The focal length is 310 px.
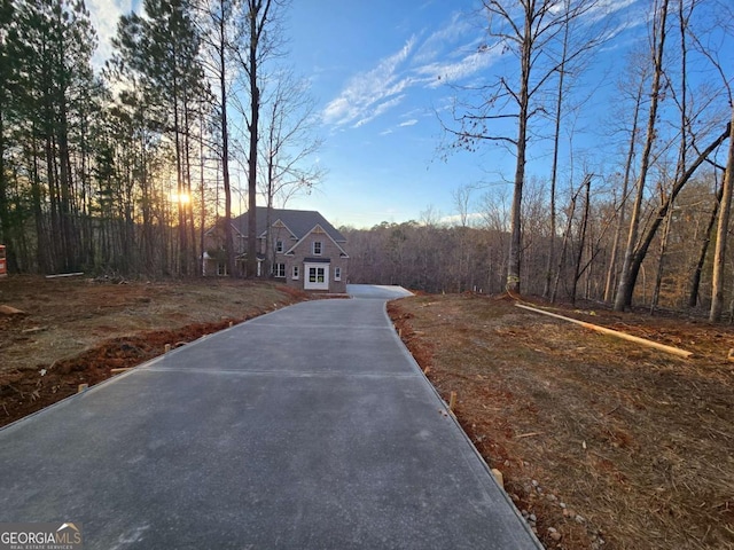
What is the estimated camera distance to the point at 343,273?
85.2ft

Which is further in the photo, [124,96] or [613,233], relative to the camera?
[613,233]

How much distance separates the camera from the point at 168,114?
602 inches

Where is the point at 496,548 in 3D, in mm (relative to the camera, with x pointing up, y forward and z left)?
(-1305, 1476, -615)

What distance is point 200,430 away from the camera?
2.39m

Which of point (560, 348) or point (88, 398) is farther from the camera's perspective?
point (560, 348)

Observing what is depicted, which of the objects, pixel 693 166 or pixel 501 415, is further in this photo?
pixel 693 166

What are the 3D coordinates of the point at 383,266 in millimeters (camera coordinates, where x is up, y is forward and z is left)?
(1411, 50750, -2728)

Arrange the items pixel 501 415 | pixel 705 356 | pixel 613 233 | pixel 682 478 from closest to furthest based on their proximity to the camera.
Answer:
pixel 682 478, pixel 501 415, pixel 705 356, pixel 613 233

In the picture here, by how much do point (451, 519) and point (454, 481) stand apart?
0.31m

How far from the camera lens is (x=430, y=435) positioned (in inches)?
95.4

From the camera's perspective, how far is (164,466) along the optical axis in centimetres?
195

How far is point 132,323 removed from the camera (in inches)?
219

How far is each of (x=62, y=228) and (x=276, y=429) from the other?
20.1 m

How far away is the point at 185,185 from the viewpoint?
1719cm

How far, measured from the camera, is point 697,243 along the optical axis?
16.0 metres

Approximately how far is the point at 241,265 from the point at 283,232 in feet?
24.9

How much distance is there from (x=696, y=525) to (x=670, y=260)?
2786 centimetres

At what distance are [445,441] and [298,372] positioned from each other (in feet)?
6.52

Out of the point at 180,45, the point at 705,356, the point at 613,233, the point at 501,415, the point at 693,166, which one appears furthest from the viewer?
the point at 613,233

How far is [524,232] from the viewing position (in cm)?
2423

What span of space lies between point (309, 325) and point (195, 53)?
51.8ft

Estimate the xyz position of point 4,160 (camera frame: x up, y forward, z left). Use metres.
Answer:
(4.99, 13.54, 15.88)
